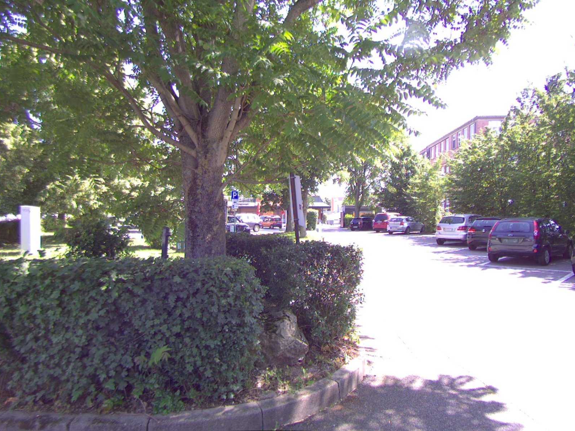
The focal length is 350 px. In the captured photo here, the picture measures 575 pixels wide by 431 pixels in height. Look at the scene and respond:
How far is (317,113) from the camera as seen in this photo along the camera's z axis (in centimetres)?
278

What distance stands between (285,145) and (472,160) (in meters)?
19.9

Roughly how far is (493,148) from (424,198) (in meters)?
9.52

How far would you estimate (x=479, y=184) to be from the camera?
2174cm

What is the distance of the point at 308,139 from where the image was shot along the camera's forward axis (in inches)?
153

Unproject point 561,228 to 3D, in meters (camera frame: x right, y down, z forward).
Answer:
(9.54, 0.44, 12.73)

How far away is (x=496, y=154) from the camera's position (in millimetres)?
19839

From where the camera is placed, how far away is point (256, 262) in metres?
5.53

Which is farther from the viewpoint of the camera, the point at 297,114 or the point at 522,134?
the point at 522,134

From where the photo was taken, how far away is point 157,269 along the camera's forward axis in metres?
8.48

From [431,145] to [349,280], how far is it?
183 ft

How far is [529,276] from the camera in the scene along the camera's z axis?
9.04m

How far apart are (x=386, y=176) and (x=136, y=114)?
137ft

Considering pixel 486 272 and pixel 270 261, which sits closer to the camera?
pixel 270 261

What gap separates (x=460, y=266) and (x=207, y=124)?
9223mm

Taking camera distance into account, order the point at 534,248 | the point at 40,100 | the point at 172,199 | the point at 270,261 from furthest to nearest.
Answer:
1. the point at 534,248
2. the point at 172,199
3. the point at 40,100
4. the point at 270,261

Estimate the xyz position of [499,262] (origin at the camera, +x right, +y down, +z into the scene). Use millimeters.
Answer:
(6764, 1427, 11565)

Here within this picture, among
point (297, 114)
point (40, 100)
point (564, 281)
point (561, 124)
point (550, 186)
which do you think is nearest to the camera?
point (297, 114)

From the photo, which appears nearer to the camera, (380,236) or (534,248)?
(534,248)

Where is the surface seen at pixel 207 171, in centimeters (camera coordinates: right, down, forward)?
(-101, -53, 446)

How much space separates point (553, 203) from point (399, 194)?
74.4 ft

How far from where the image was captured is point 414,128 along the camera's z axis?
4.10 meters

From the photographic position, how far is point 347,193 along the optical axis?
4641 cm
